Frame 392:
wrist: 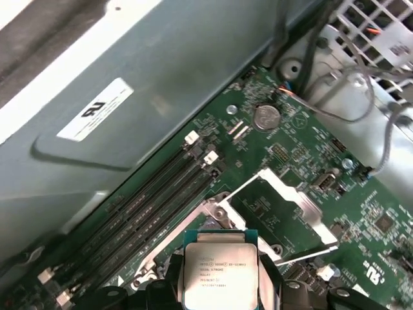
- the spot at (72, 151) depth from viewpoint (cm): 10.5
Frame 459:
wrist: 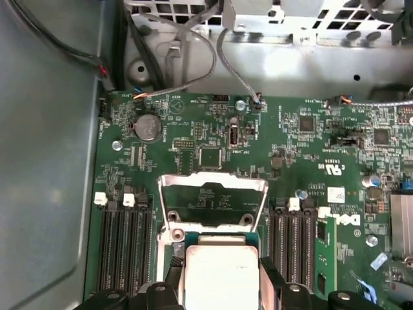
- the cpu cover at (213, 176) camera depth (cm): 13.6
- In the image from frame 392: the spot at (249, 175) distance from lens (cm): 20.1
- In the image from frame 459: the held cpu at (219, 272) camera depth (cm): 14.5
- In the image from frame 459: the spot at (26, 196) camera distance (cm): 12.8
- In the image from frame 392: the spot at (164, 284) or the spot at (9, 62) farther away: spot at (164, 284)
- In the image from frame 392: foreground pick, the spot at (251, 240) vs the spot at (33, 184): spot at (33, 184)
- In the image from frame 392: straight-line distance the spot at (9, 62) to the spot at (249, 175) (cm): 16.9
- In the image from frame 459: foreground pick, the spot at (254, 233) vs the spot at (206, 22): spot at (254, 233)
